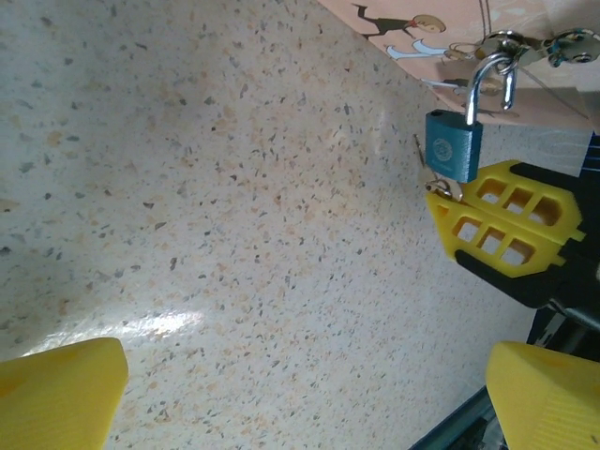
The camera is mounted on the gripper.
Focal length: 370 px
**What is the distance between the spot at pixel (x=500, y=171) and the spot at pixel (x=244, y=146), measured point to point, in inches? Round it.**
4 in

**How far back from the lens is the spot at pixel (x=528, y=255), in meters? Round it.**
0.14 m

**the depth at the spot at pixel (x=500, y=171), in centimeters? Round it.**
16 cm

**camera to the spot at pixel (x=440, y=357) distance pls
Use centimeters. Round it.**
32 cm

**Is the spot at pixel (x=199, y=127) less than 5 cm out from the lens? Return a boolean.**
false

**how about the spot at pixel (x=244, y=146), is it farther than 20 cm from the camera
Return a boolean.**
false

